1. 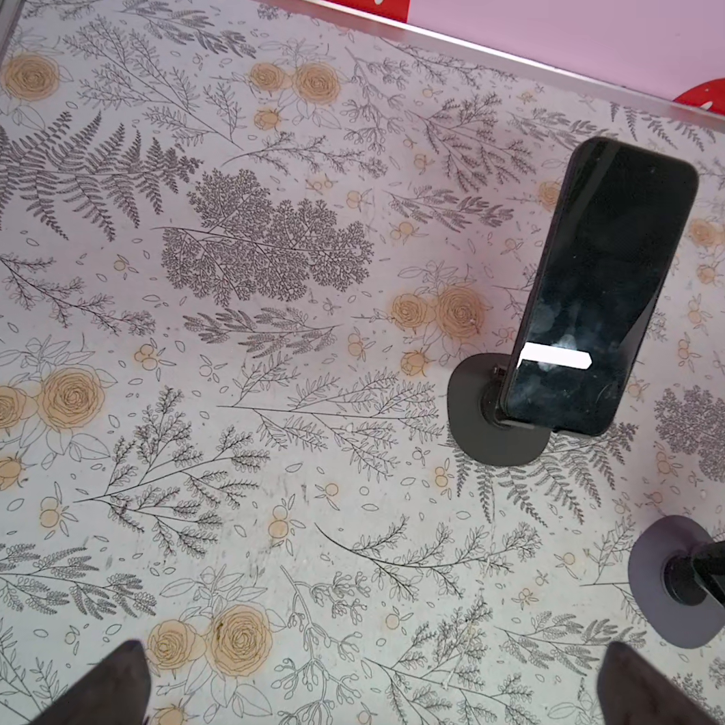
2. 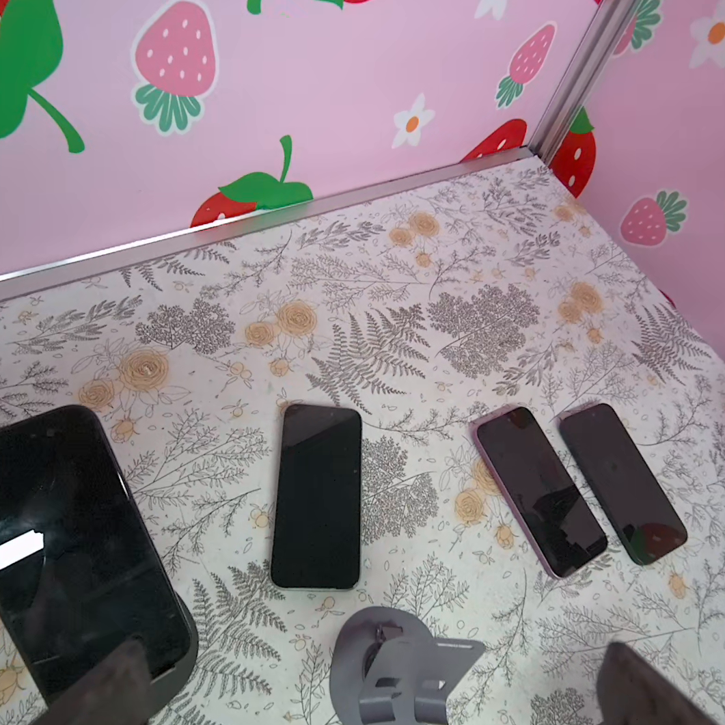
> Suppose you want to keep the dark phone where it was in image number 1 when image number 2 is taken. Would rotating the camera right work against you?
yes
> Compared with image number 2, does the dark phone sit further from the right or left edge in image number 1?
left
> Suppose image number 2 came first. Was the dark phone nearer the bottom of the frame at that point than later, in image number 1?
yes
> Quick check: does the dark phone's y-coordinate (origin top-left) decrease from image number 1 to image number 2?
no
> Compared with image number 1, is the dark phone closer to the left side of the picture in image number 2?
yes
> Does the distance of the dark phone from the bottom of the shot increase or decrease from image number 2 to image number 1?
increase
